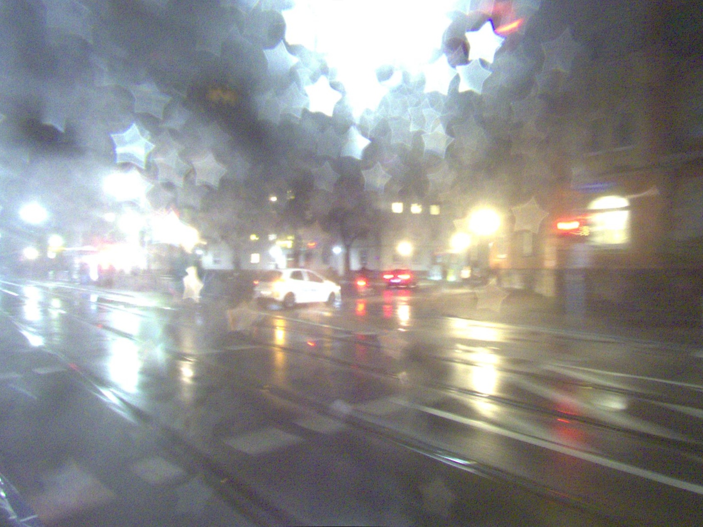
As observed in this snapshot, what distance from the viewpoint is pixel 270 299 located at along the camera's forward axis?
1535 centimetres

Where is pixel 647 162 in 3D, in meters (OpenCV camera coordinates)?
(11.71, -3.87, 17.63)

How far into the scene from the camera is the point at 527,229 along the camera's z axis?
29.1 m

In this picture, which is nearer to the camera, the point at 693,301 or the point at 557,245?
the point at 693,301

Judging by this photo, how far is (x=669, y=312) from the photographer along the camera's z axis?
485 inches

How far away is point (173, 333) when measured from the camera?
37045 mm

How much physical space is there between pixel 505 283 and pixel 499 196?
6711 millimetres

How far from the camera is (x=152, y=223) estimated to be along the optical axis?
59.4 m

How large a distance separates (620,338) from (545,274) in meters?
13.2

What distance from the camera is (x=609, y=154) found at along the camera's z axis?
18706 millimetres

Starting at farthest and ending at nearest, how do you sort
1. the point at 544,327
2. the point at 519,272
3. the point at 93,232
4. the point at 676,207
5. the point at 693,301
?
1. the point at 93,232
2. the point at 519,272
3. the point at 676,207
4. the point at 693,301
5. the point at 544,327

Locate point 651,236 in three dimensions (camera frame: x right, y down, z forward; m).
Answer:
(11.80, -1.02, 17.53)

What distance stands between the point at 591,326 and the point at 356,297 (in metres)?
12.3

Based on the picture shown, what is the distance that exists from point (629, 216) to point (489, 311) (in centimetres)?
795

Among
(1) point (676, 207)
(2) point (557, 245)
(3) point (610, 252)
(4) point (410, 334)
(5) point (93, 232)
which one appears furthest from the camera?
(5) point (93, 232)

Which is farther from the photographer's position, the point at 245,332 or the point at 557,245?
the point at 557,245

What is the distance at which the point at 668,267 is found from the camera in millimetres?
14055

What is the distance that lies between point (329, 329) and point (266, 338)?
20.0ft

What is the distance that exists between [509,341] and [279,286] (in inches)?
345

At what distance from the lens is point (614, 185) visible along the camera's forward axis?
11.1 m

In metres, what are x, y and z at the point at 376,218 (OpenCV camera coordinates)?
(3.04, -5.41, 54.57)

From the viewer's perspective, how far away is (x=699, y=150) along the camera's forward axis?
14993 millimetres

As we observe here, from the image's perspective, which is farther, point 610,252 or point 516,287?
point 516,287
